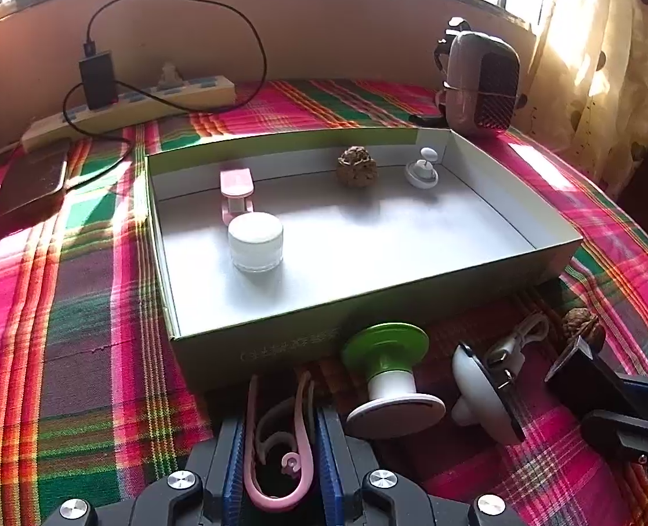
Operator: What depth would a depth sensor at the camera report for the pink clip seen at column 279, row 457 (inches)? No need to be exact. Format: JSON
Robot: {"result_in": 4}
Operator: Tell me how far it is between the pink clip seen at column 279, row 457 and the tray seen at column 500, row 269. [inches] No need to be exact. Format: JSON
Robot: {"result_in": 5}
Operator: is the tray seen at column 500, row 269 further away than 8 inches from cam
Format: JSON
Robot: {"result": false}
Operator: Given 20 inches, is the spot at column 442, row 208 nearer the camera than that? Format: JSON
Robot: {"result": true}
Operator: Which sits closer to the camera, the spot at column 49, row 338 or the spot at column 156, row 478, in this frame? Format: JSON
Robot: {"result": "spot at column 156, row 478"}
